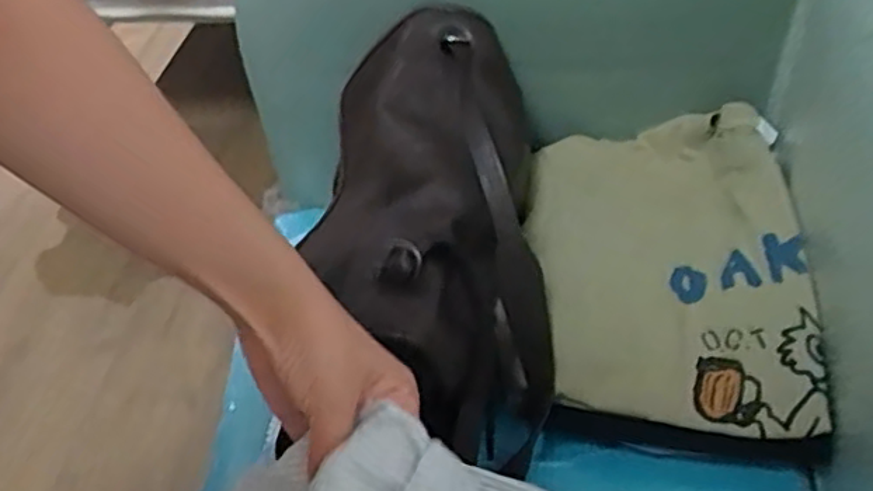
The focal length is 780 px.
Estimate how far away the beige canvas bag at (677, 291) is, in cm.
65.6
